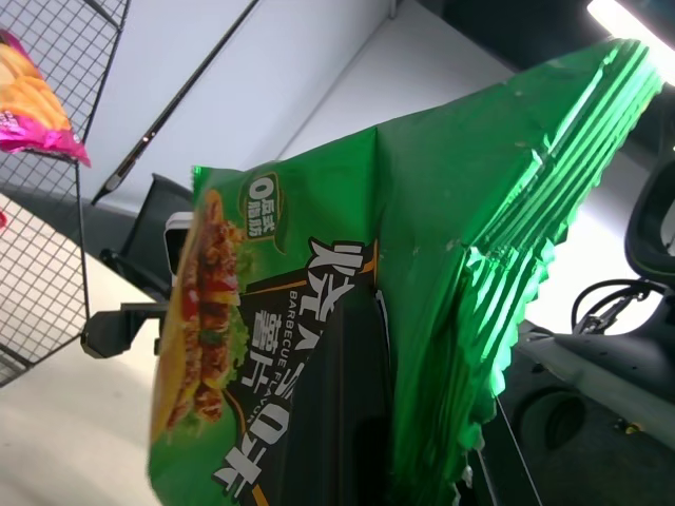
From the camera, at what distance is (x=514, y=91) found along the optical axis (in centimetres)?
8.1

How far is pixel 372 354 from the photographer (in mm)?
69

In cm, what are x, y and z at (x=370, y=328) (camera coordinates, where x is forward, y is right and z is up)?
(7.3, 0.6, -1.3)

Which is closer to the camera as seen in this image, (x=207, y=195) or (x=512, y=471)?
(x=512, y=471)

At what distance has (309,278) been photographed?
12.0 centimetres

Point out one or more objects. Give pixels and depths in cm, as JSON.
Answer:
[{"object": "bag", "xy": [443, 265], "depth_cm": 6.5}]

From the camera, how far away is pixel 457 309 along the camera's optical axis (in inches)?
2.52

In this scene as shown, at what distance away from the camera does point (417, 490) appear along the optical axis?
2.54 inches

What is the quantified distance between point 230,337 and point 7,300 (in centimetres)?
50.1

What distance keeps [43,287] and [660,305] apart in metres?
0.679

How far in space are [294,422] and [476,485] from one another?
0.030 m

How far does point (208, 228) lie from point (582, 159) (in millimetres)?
132

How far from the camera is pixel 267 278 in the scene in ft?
0.439

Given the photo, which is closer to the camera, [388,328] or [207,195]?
[388,328]

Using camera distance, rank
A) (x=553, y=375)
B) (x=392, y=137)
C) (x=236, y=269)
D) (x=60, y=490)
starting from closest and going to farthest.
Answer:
1. (x=392, y=137)
2. (x=236, y=269)
3. (x=553, y=375)
4. (x=60, y=490)

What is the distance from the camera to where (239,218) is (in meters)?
0.150

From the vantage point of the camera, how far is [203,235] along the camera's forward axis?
6.50 inches

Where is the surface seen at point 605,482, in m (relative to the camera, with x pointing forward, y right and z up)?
(0.179, 0.118, -0.100)
